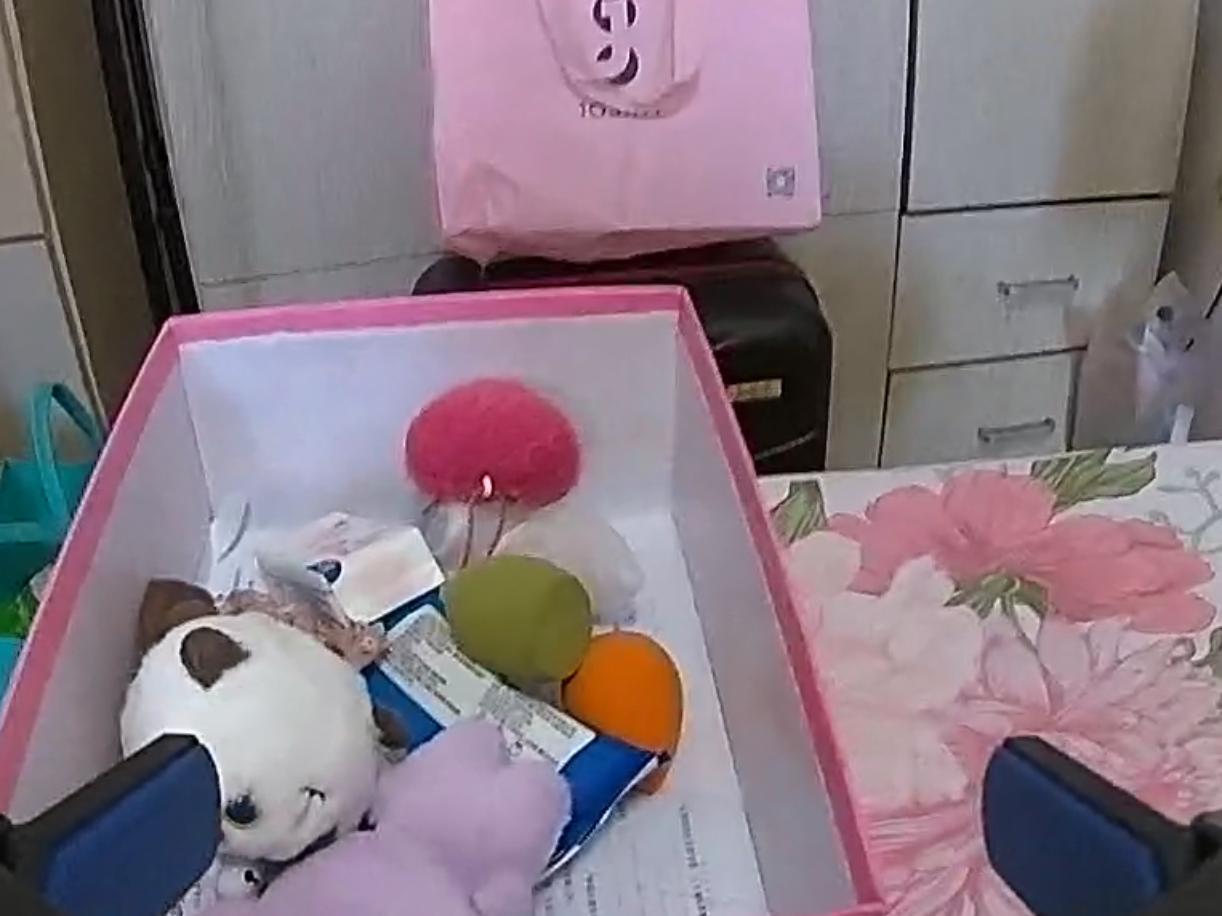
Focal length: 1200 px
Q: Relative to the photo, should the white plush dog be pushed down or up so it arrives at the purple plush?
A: down
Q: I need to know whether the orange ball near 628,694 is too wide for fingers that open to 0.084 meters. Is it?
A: no
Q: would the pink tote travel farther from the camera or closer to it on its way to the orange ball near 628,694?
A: closer
